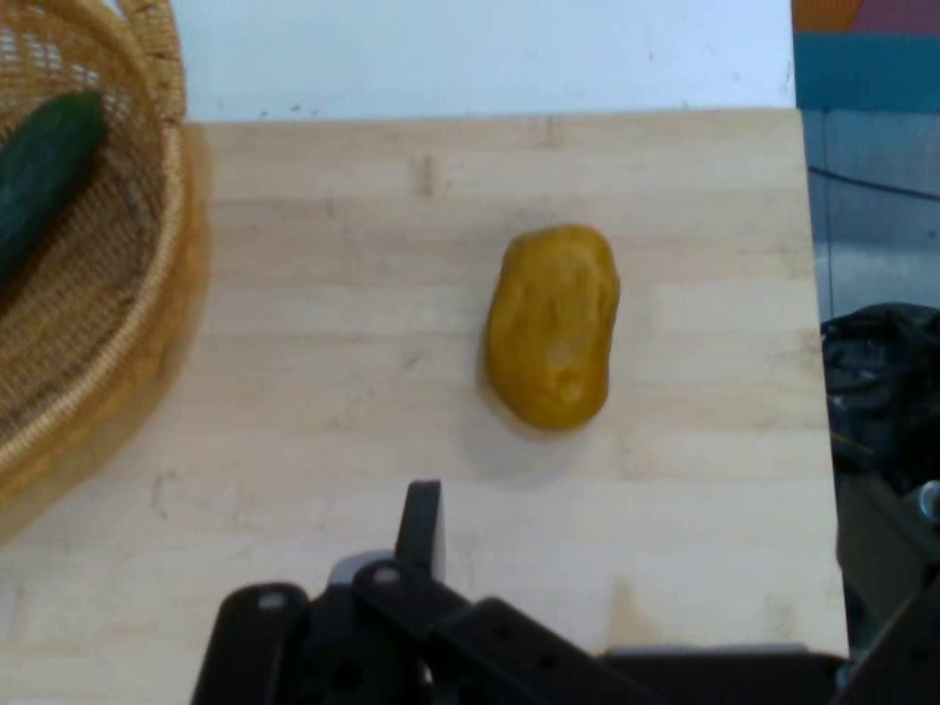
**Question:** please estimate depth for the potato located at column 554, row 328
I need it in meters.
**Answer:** About 0.380 meters.

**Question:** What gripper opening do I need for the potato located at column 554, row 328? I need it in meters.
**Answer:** About 0.054 meters.

